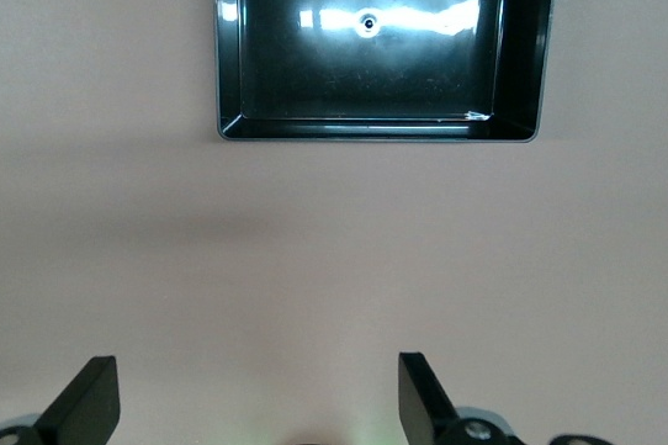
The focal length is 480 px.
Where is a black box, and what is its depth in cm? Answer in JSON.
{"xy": [374, 126], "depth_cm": 56.4}
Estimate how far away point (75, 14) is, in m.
0.55
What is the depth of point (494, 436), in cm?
10.1
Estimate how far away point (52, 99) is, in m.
0.58
